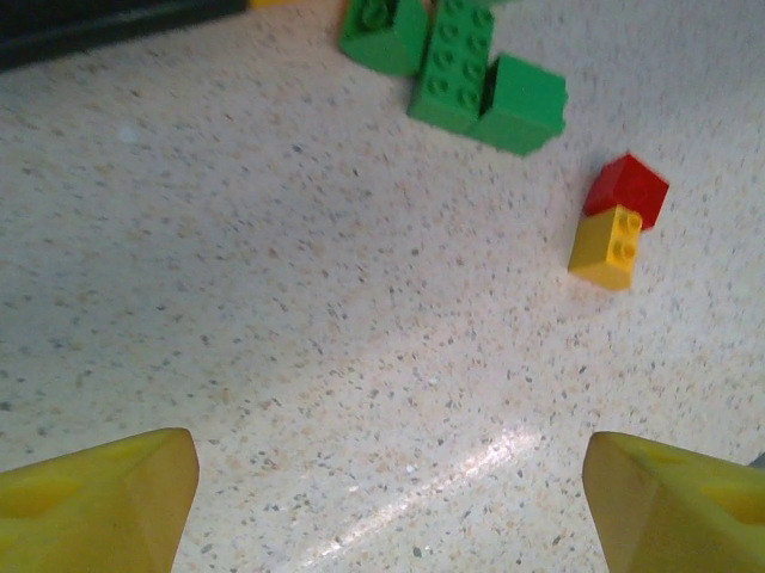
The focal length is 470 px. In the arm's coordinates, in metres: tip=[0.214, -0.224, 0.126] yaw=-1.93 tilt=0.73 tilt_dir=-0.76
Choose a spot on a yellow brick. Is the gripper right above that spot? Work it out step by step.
Yellow brick: at (604, 251)
Spot straight below the gripper: (304, 412)
Error right in the picture ~ 0.143 m
Error up in the picture ~ 0.077 m
Picture right, in the arm's axes = (cos(yaw), sin(yaw)) = (cos(-1.93), sin(-1.93)) = (-0.352, -0.936)
Picture up, in the arm's axes = (-sin(yaw), cos(yaw)) = (0.936, -0.352)
Move = error right * picture right + error up * picture up = 0.143 * (-0.352, -0.936) + 0.077 * (0.936, -0.352) = (0.022, -0.161) m
New position = tip + move = (0.214, -0.224) + (0.022, -0.161) = (0.236, -0.385) m
Length of the move = sqrt(0.022**2 + (-0.161)**2) = 0.162 m
Lined up (within 0.02 m)? 0.162 >= 0.02, so no
